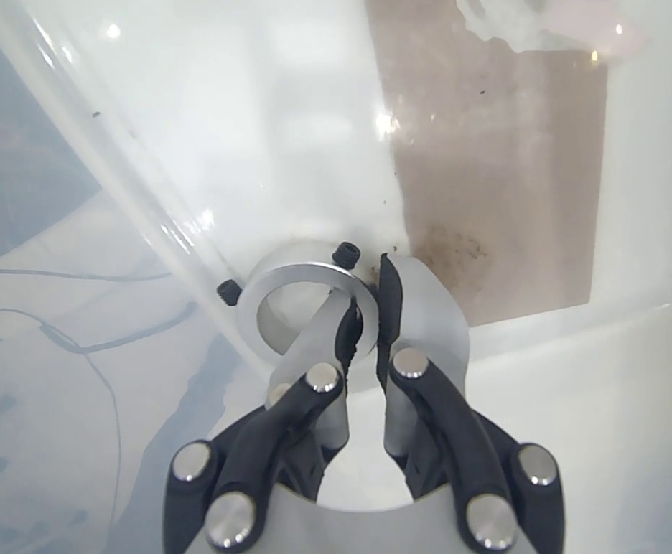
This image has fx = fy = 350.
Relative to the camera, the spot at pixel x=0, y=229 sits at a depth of 0.121 m.
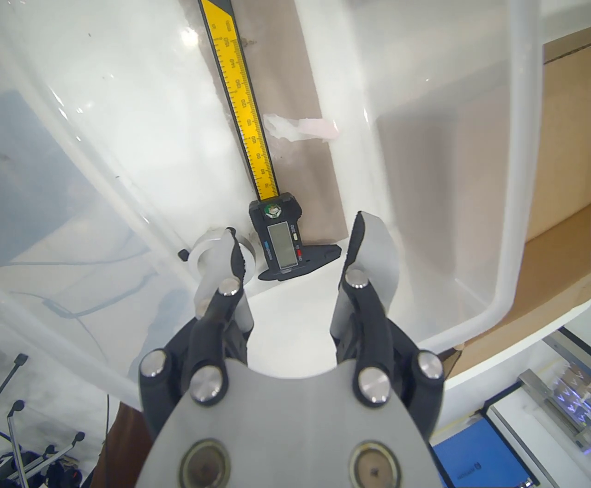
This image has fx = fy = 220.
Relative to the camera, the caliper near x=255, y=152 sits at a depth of 0.138 m.
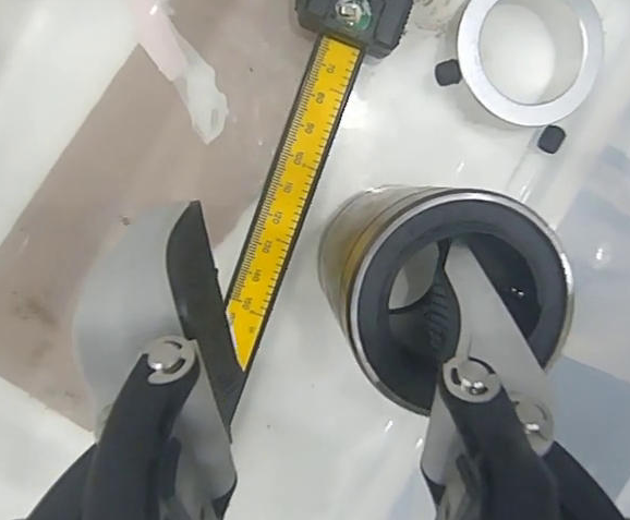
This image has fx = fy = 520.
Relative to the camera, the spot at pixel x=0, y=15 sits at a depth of 0.149 m.
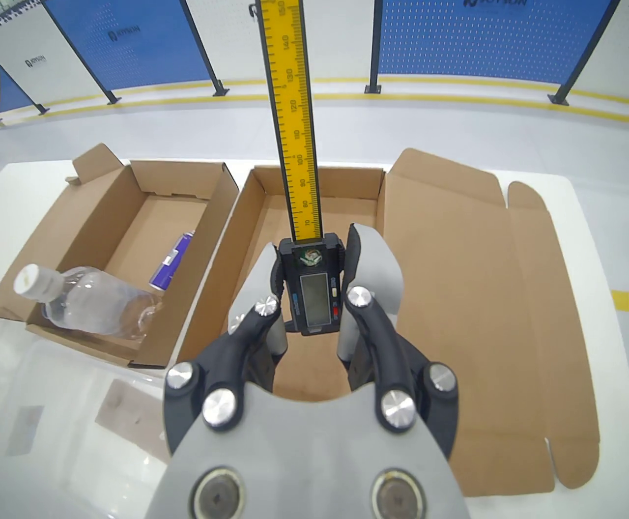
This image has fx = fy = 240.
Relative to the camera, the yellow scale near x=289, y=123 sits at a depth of 0.098 m.
